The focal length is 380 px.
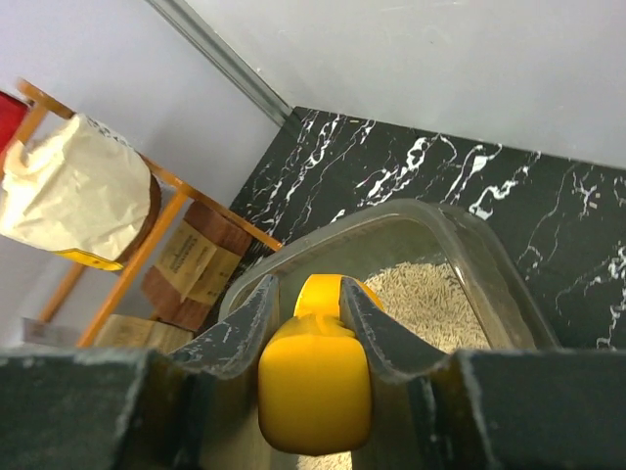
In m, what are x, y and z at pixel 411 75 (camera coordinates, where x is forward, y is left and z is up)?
(0.367, -0.091, 0.157)

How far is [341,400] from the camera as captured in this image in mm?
75

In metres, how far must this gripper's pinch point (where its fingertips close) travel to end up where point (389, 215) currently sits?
0.15

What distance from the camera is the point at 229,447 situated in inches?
2.51

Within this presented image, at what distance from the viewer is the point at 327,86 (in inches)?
19.52

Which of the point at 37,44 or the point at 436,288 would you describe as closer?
the point at 436,288

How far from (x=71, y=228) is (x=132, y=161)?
92 mm

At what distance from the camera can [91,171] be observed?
13.75 inches

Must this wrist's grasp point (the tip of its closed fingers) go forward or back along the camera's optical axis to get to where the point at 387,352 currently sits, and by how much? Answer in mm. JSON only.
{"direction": "back", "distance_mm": 70}

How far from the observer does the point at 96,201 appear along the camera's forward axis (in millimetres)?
356

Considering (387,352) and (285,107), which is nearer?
(387,352)

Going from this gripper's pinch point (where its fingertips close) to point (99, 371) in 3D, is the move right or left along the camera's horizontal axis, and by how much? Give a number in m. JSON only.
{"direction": "left", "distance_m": 0.017}

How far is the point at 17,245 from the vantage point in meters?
0.50

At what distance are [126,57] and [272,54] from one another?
0.19m

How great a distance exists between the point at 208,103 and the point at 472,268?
49.8 centimetres

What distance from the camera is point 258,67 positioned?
1.865 feet

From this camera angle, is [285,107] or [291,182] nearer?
[291,182]

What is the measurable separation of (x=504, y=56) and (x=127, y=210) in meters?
0.36

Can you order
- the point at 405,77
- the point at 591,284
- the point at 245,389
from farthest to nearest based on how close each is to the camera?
the point at 405,77 > the point at 591,284 > the point at 245,389

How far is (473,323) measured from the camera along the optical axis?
0.31 m

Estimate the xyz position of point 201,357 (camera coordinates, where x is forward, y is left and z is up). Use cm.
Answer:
(7.5, 2.3, -2.3)

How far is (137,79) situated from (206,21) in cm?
12.4

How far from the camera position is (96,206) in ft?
1.17

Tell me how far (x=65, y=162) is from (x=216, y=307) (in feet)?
0.86

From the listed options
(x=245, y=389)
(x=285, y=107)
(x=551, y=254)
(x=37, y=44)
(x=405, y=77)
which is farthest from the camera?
(x=285, y=107)

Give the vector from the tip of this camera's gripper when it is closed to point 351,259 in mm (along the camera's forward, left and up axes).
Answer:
(211, -34, 0)

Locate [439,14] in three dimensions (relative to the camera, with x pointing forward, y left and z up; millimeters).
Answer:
(276, -89, 163)
